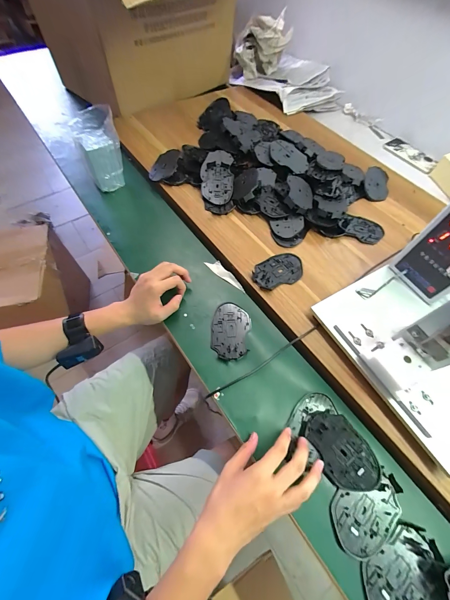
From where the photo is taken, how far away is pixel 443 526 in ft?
1.185

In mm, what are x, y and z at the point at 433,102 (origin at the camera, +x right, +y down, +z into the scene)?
(832, -788, 1029)

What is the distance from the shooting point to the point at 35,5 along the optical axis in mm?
675

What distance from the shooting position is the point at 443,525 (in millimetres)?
362

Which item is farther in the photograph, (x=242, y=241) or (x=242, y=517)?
(x=242, y=241)

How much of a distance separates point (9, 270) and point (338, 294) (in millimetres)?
1060

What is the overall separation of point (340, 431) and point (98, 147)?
731mm

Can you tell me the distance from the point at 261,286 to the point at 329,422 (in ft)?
0.856

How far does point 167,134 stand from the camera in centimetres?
75.2

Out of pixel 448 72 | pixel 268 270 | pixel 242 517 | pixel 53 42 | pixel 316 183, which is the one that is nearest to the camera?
pixel 242 517

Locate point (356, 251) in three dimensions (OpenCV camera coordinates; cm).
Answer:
(29.5, -10.9, 57.7)

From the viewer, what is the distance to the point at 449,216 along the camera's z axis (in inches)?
15.98

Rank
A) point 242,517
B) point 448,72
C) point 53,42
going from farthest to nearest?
1. point 448,72
2. point 53,42
3. point 242,517

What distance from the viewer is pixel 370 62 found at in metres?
0.984

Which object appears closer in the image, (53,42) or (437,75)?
(53,42)

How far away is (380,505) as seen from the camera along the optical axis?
36.9 cm

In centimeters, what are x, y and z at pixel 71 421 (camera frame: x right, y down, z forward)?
(-30.7, 24.4, 51.6)

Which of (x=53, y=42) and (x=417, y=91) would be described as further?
(x=417, y=91)

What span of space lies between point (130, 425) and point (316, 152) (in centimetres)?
80.7

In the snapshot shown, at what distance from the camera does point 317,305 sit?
47.4 centimetres

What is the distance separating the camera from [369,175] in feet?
2.224

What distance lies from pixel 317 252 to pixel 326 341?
0.694 ft

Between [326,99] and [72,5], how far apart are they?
0.788 meters
